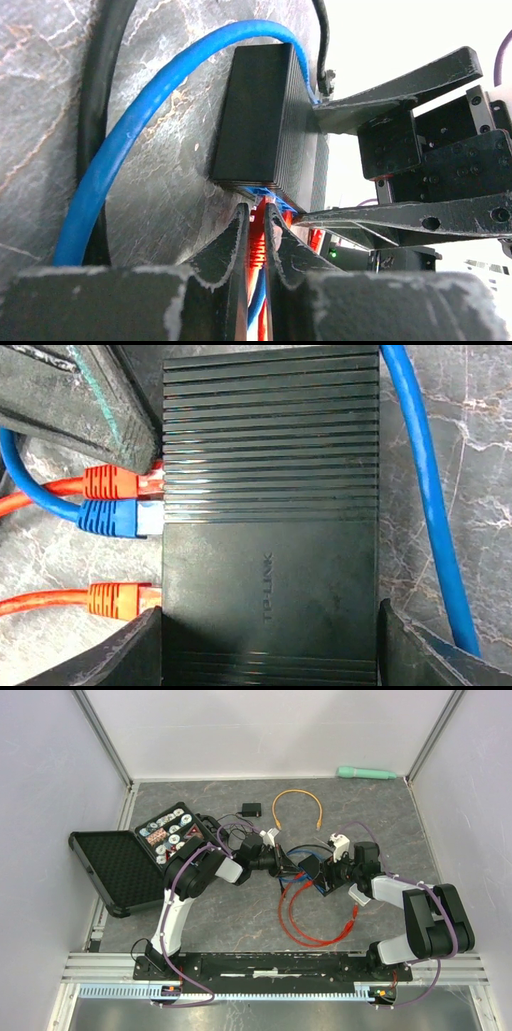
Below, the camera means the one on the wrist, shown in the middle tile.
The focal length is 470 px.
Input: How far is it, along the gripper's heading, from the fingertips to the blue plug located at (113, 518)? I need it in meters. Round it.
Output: 0.03 metres
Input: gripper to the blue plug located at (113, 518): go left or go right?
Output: left
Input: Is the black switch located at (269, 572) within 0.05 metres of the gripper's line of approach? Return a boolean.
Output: true
